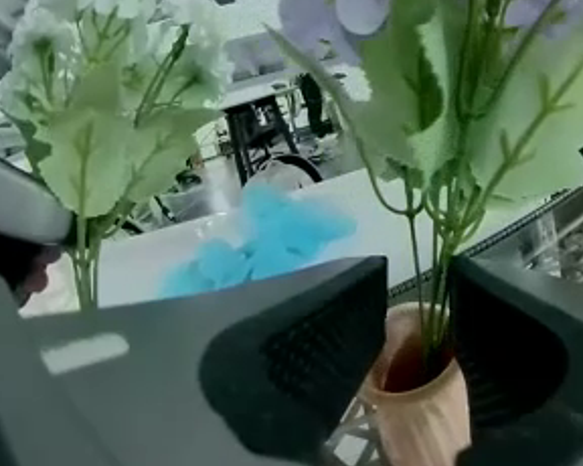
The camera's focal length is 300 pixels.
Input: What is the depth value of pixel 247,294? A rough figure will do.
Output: about 9 centimeters
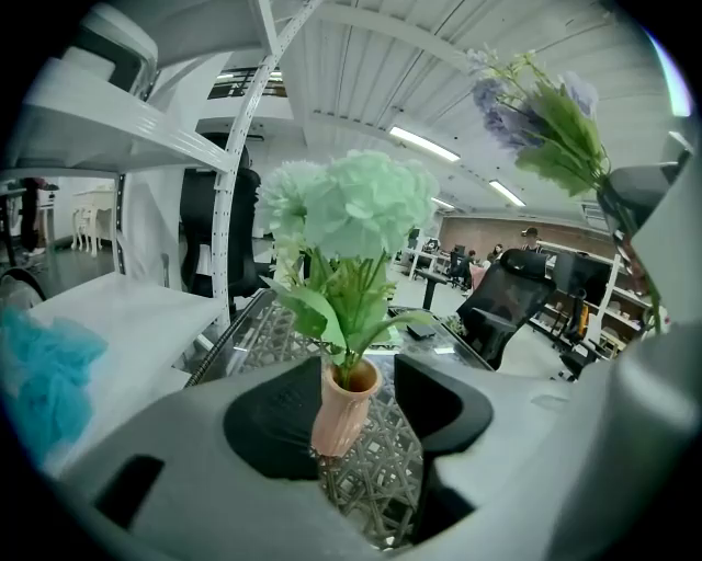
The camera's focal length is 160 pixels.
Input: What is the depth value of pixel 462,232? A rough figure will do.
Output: about 411 centimeters
